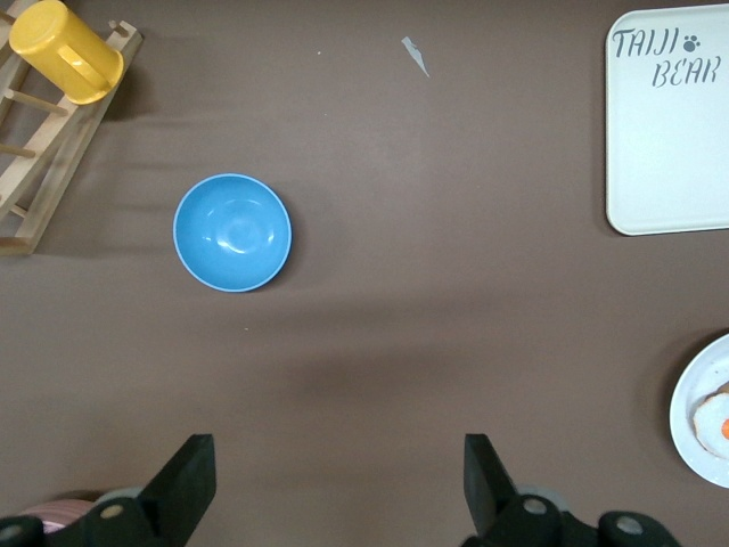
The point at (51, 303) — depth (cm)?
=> ~55.7 cm.
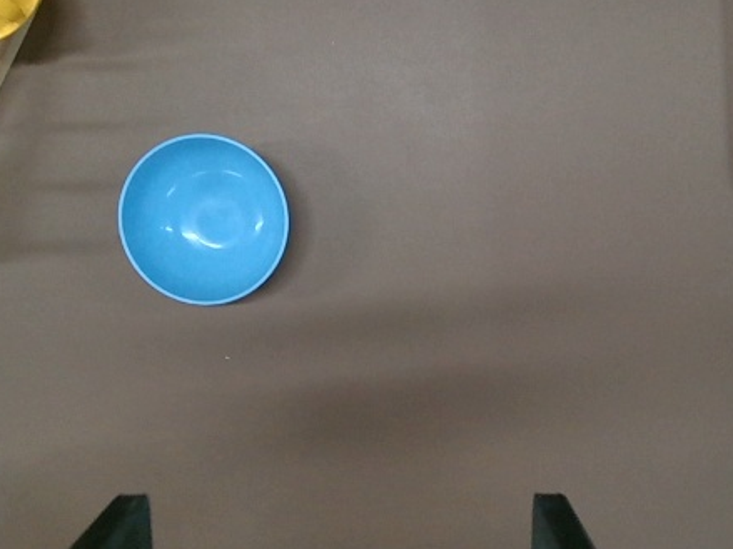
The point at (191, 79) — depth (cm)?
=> ~54.4 cm.
